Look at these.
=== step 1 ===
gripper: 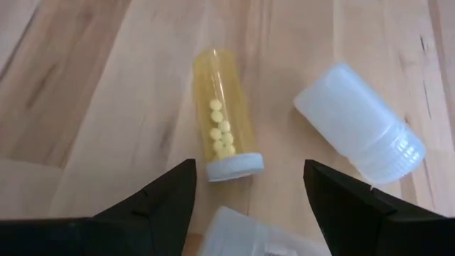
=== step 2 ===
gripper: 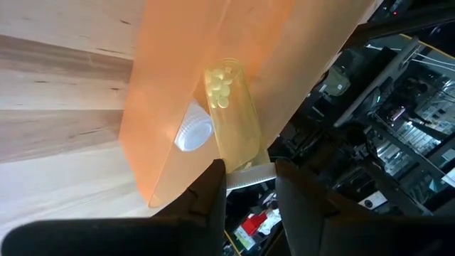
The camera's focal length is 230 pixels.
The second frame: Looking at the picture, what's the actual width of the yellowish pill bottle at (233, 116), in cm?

2.3 cm

